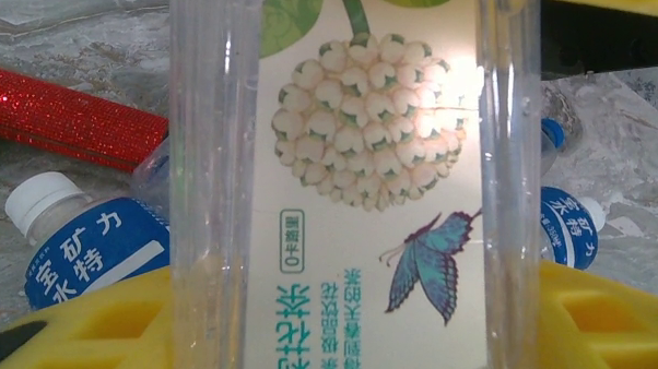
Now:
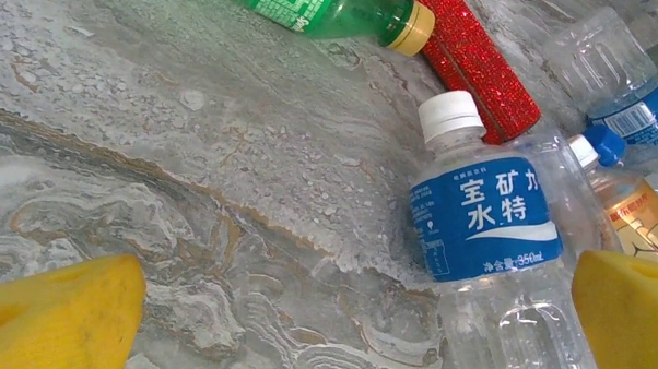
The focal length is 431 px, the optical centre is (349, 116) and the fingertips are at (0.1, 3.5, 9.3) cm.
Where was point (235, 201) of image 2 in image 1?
out of view
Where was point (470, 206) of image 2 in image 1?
[51, 291]
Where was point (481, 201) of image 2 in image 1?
[56, 280]
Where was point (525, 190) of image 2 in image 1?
[98, 238]
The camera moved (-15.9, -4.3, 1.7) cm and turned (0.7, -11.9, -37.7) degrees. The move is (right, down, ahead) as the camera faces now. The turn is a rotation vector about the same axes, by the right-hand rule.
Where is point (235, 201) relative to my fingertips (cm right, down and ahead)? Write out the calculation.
In image 1: out of view, so can't triangulate
Estimated depth ≈ 18.6 cm
Right of the camera = (x − centre x) × depth / focal length = (235 − 349) × 18.6 / 431 = -4.9 cm
Down from the camera = (y − centre y) × depth / focal length = (201 − 116) × 18.6 / 431 = 3.7 cm
Offset = (right, down, depth) − fingertips = (-4.9, 3.7, 18.6) − (0.1, 3.5, 9.3) = (-5.0, 0.2, 9.3) cm
Would closing now pinch that exact spot? no
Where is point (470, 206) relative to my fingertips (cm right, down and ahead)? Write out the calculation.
In image 1: (51, 291)
Lens distortion: small
With the camera's turn undone = (51, 291) rotated by (-0.7, 11.9, 37.7) degrees = (124, 108)
Disparity in x = 124 − 470 = -346 px
Pixels from centre = 124 − 349 = -225 px
Depth = (focal length × move right − pixels from centre × move ahead) / disparity = (431 × (-15.9) − (-225) × 1.7) / (-346) = (-6852.9 − (-382.5)) / (-346) = -6470.4 / (-346) = 18.7 cm
Right of the camera = (x − centre x) × depth / focal length = (470 − 349) × 18.7 / 431 = 5.2 cm
Down from the camera = (y − centre y) × depth / focal length = (206 − 116) × 18.7 / 431 = 3.9 cm
Offset = (right, down, depth) − fingertips = (5.2, 3.9, 18.7) − (0.1, 3.5, 9.3) = (5.1, 0.4, 9.4) cm
Would closing now pinch that exact spot? no
